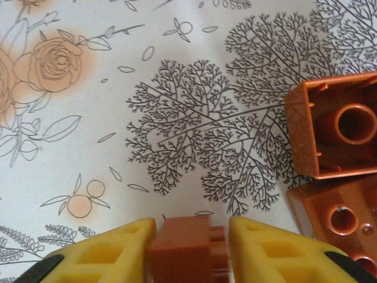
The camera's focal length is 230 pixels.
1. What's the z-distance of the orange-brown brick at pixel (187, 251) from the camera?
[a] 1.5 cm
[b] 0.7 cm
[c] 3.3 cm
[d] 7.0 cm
[d]
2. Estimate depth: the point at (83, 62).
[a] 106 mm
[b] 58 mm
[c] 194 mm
[a]
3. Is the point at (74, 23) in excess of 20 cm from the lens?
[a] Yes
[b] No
[b]
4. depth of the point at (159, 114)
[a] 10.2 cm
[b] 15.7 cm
[a]
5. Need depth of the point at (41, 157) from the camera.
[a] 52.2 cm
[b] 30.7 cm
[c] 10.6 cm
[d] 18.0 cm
[c]
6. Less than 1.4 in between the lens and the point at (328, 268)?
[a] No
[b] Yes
[a]
